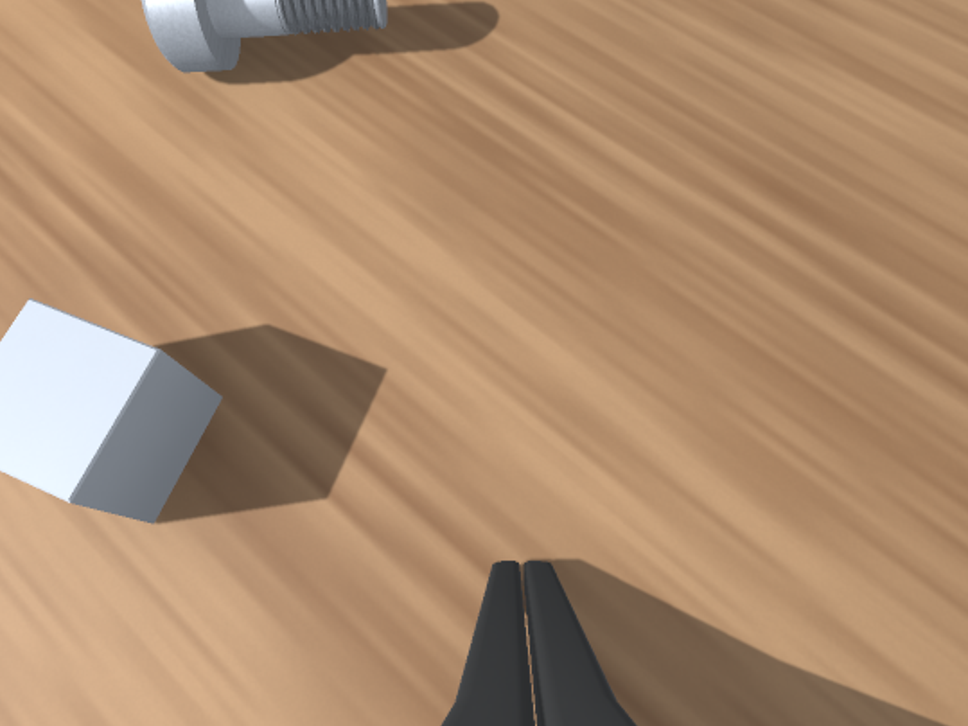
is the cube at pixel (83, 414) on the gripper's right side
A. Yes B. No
B
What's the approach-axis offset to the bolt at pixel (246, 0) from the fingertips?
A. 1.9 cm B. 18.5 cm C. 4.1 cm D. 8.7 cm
D
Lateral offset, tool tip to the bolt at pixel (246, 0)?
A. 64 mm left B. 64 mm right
A
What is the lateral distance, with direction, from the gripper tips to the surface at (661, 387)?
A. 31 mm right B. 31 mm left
A
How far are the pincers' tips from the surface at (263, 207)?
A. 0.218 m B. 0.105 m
B
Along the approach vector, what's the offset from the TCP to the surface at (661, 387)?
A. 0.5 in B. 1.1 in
B
